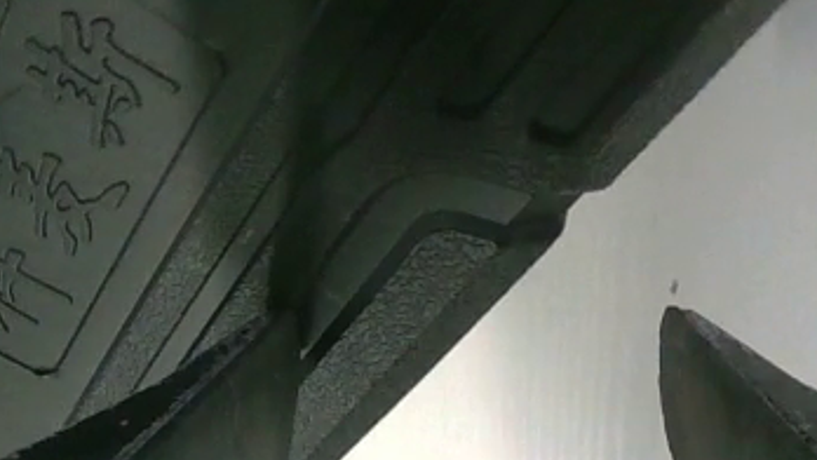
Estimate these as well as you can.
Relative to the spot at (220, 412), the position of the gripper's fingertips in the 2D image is higher.
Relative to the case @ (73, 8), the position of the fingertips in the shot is lower.
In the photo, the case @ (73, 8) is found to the left of the gripper.
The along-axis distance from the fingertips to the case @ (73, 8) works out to 21 mm.
